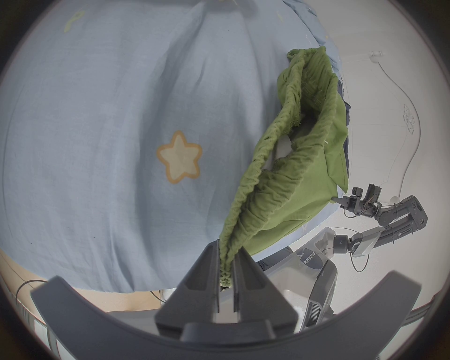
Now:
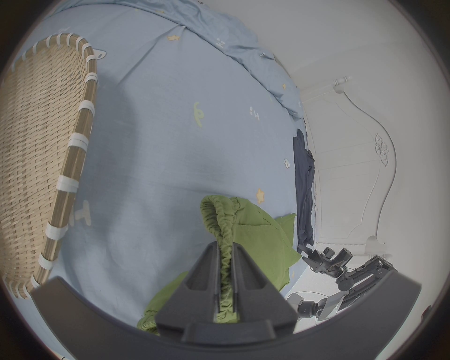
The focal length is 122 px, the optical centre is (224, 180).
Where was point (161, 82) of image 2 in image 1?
out of view
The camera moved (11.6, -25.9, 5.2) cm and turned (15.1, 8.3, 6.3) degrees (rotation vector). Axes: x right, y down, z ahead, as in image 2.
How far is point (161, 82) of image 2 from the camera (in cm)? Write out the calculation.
In image 1: out of view, so can't triangulate
Estimated depth ≈ 15.5 cm
